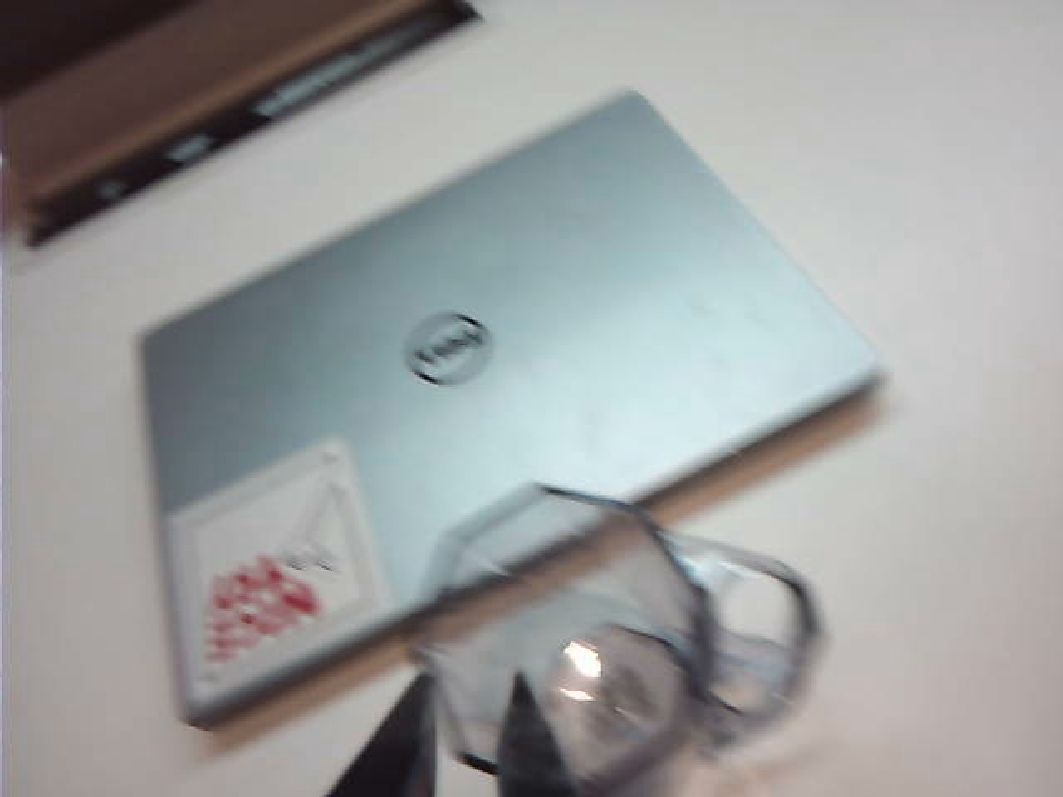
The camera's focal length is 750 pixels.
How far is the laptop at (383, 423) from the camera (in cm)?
35.3
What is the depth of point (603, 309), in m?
0.358
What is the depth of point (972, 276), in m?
0.340
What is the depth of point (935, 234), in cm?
35.6
